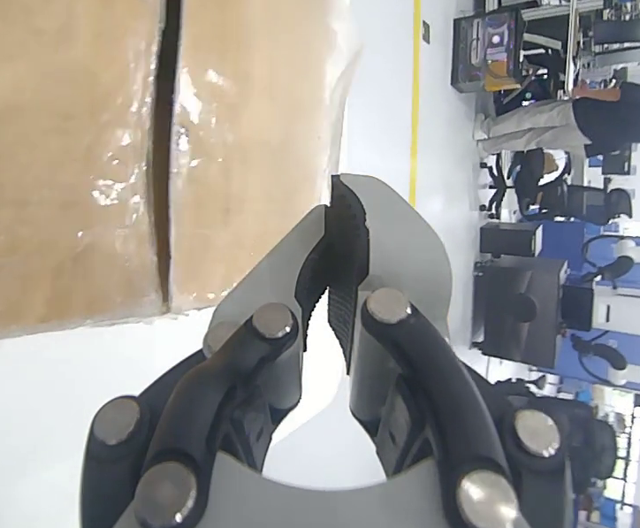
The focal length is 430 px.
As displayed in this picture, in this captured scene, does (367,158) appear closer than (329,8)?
No

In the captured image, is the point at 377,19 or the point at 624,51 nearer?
the point at 377,19

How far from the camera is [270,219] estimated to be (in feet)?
0.83

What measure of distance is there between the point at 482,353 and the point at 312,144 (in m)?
3.84

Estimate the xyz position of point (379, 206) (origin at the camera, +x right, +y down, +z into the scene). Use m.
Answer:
(0.014, -0.015, 0.109)

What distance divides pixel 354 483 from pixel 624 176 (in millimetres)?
4838

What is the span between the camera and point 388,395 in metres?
0.09

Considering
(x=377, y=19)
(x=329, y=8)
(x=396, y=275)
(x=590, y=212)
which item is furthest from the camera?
(x=590, y=212)

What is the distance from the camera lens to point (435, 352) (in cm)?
8.0

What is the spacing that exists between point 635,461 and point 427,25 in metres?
5.84

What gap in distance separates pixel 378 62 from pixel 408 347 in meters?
2.07

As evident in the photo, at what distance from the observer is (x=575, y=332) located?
137.67 inches

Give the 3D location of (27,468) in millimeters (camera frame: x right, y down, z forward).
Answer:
(-210, 146, 318)

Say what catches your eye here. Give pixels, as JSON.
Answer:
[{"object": "clear tape", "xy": [339, 103]}]

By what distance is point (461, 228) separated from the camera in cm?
321.2

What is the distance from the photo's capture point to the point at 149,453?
0.222ft

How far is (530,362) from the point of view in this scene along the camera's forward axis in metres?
3.47

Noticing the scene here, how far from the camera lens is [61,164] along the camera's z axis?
15.8 cm
